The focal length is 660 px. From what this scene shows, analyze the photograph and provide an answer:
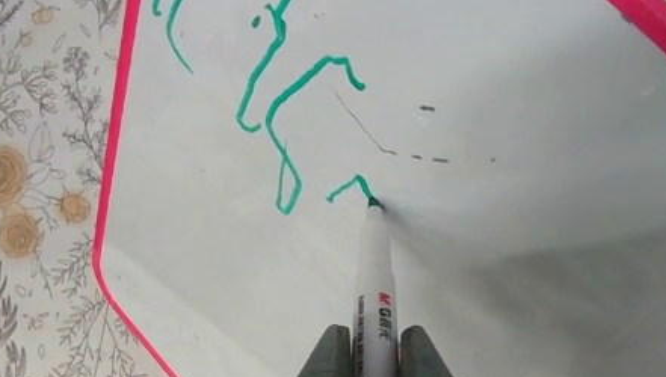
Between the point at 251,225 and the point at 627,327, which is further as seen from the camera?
the point at 251,225

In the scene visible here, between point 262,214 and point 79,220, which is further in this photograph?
point 79,220

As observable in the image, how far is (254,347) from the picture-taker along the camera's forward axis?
0.908ft

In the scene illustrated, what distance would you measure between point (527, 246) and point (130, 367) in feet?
0.96

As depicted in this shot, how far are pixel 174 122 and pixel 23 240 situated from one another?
219 millimetres

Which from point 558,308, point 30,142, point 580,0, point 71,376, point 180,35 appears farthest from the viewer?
point 30,142

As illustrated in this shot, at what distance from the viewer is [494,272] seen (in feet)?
0.56

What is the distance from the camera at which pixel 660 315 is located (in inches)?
5.66

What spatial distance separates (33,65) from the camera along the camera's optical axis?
438 millimetres

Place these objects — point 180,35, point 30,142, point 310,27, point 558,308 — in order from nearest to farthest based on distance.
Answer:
point 558,308
point 310,27
point 180,35
point 30,142

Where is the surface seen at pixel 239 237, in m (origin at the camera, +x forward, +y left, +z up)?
(0.249, 0.035, -0.019)

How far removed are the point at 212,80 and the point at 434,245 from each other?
0.09 meters

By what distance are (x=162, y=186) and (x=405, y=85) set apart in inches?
5.38

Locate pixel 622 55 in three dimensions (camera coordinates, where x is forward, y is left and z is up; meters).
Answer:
(0.129, -0.058, 0.027)

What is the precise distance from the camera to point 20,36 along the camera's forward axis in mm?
444

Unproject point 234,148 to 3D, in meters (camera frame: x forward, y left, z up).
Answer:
(0.228, 0.033, 0.013)

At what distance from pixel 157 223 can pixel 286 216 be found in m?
0.09

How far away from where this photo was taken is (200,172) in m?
0.25

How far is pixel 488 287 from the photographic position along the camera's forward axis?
0.17 m

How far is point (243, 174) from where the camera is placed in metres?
0.23

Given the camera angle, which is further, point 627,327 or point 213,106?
point 213,106

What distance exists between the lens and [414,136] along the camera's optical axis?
0.17 m
